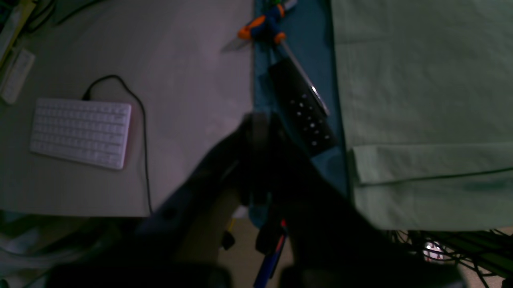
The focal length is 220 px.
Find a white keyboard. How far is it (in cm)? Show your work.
Location: (80, 132)
Edges: (75, 161), (84, 100)
Apparent span = √((84 − 75)² + (161 − 100)²) = 62 px
Real span ≈ 12.4 cm
Depth = focal length × real span / apparent span = 220 × 12.4 / 62 = 44.0 cm
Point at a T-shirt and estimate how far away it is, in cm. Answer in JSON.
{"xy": [421, 99], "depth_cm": 27.3}
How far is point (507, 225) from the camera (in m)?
0.227
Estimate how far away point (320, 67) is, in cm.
32.2
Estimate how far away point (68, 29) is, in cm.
53.8
